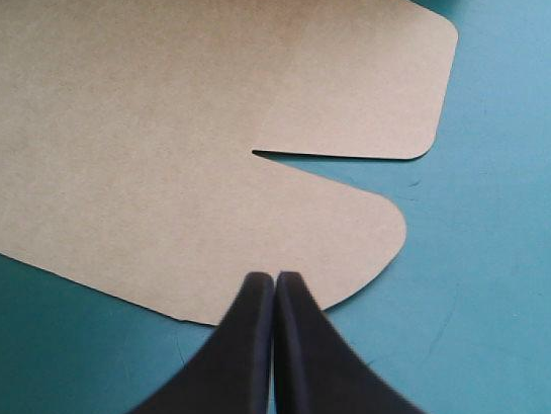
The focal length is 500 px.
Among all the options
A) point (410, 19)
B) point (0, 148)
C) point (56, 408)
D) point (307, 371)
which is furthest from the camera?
point (410, 19)

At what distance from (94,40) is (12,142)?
3.34 inches

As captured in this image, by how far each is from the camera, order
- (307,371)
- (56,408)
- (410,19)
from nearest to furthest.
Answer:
(307,371) → (56,408) → (410,19)

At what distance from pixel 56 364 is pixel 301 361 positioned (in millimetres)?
187

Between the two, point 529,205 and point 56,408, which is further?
point 529,205

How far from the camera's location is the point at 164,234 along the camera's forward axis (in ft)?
0.857

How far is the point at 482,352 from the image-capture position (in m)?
0.245

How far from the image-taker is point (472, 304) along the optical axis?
10.04 inches

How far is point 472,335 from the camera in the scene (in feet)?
0.814

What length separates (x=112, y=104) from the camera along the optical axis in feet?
0.968

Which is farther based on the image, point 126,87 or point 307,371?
point 126,87

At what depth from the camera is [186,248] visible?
25.8 cm

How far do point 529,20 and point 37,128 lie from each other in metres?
0.329

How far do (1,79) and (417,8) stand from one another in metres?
0.276

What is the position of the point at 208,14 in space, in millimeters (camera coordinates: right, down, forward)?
(-45, -130, 332)

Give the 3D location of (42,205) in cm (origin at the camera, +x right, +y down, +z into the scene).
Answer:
(-12.3, -0.1, 26.5)

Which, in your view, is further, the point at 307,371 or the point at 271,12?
the point at 271,12

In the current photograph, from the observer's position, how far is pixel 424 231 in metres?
0.271

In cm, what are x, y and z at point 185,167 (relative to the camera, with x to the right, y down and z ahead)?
(-5.1, -2.2, 27.9)

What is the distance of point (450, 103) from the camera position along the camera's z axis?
31.0 cm

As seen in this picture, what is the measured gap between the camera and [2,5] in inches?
12.85

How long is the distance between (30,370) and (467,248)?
22.0 cm
